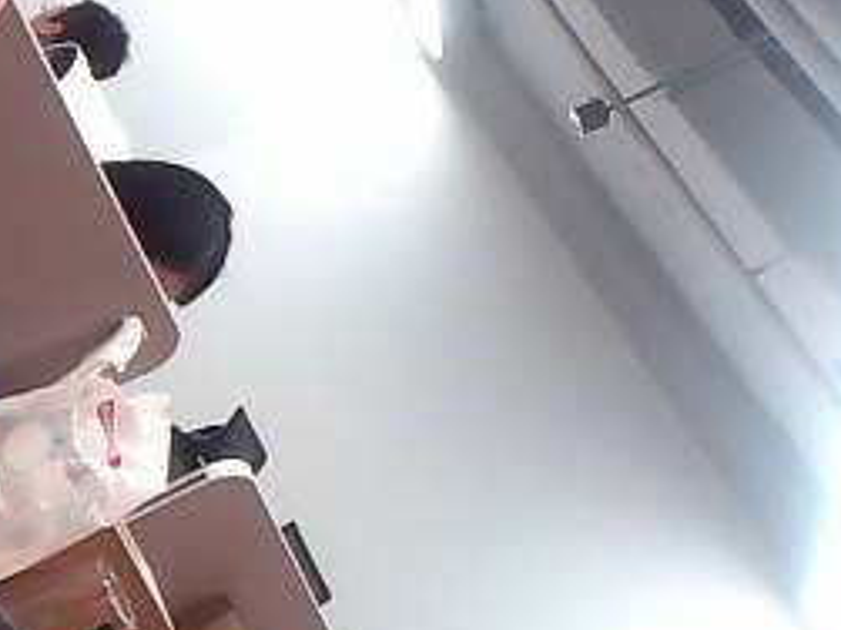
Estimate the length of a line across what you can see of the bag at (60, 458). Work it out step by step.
Real size ~ 11.1 cm
Edges: (24, 394), (100, 528)
Apparent size = sqrt((100 - 24)**2 + (528 - 394)**2) = 154 px
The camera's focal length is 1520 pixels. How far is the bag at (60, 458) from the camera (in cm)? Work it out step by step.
Distance from the camera = focal length * real size / apparent size = 1520 * 11.1 / 154 = 109.6 cm
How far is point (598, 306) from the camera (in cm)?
575.5
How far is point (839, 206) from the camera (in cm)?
506.1
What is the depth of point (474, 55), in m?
6.403
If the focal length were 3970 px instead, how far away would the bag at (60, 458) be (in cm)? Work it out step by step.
Distance from the camera = focal length * real size / apparent size = 3970 * 11.1 / 154 = 286.1 cm
